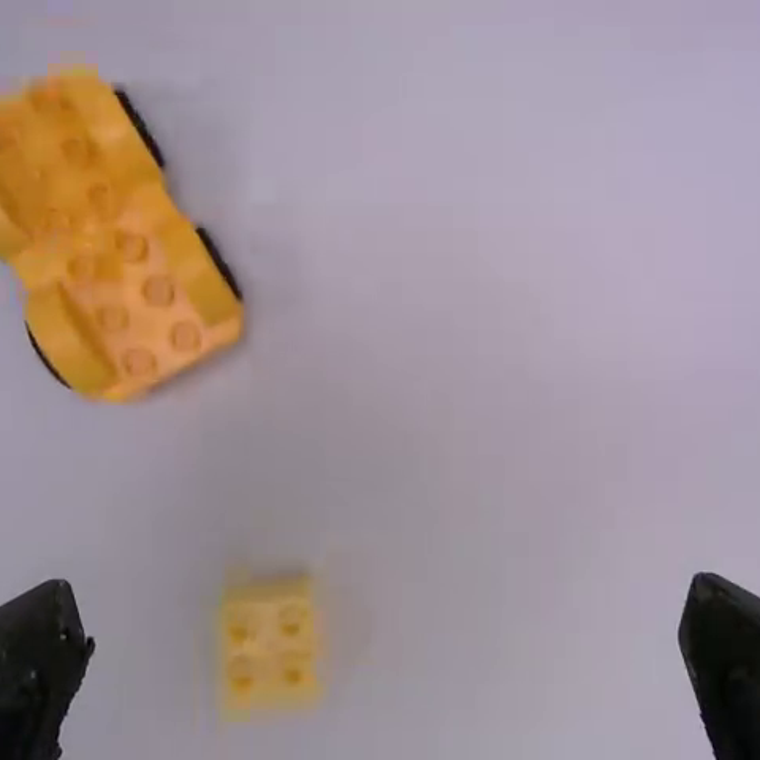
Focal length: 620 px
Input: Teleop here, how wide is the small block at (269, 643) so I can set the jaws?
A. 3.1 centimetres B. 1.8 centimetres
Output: A. 3.1 centimetres
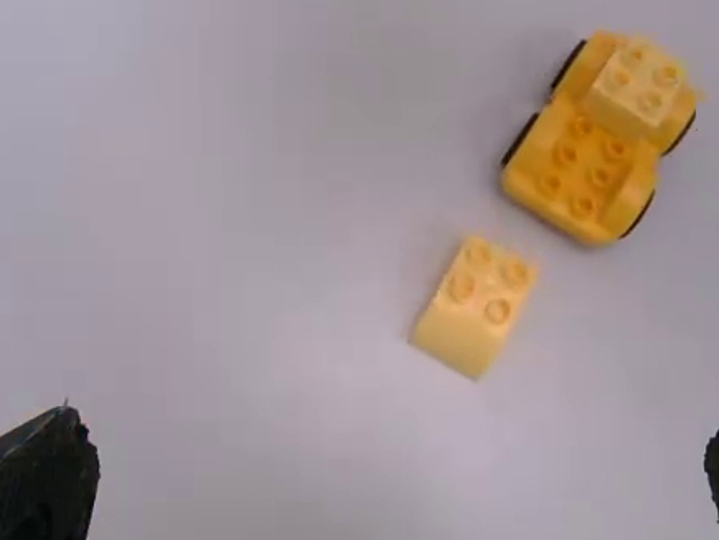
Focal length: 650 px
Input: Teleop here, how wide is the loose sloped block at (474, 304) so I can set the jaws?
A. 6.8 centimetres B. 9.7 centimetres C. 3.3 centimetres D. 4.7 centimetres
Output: C. 3.3 centimetres
